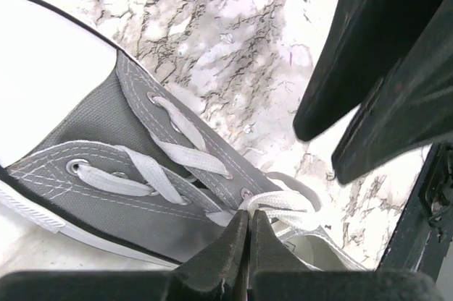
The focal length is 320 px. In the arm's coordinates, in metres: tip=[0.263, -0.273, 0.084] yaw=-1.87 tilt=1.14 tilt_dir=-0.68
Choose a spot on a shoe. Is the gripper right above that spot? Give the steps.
Shoe: pixel (85, 147)
Where the gripper would land: (216, 217)
Error right in the image ≈ -0.067 m
Error up in the image ≈ 0.030 m
Image right, in the arm's axes = (cos(yaw), sin(yaw)) = (cos(-1.87), sin(-1.87)) = (-0.295, -0.956)
Image up, in the arm's axes = (-sin(yaw), cos(yaw)) = (0.956, -0.295)
Move = error right * image right + error up * image up = -0.067 * (-0.295, -0.956) + 0.030 * (0.956, -0.295) = (0.048, 0.055) m
Goal = tip + move = (0.263, -0.273) + (0.048, 0.055) = (0.311, -0.218) m
Distance to move = sqrt(0.048^2 + 0.055^2) = 0.073 m
Lined up (within 0.02 m)? 0.073 >= 0.02, so no
